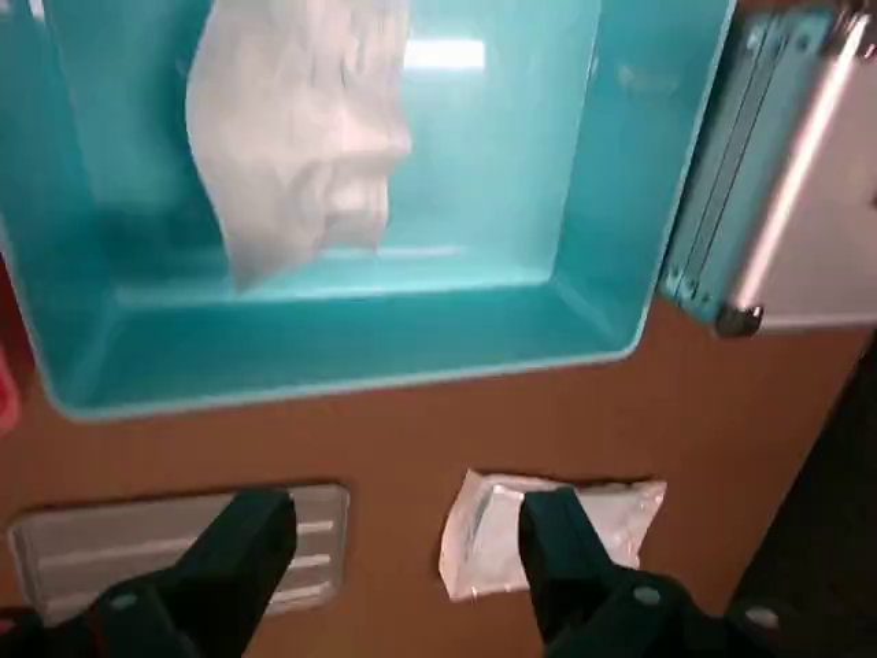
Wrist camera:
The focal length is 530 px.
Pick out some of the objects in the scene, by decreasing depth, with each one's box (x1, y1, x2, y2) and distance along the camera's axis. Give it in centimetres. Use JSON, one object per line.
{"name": "white plastic packet", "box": [438, 470, 666, 600], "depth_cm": 51.8}
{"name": "clear plastic tray", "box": [8, 484, 349, 624], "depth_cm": 39.3}
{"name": "turquoise plastic bin", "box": [0, 0, 733, 418], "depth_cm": 37.6}
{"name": "white plastic packet", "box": [186, 0, 411, 289], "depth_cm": 27.4}
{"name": "red plastic object", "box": [0, 347, 19, 436], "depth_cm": 22.8}

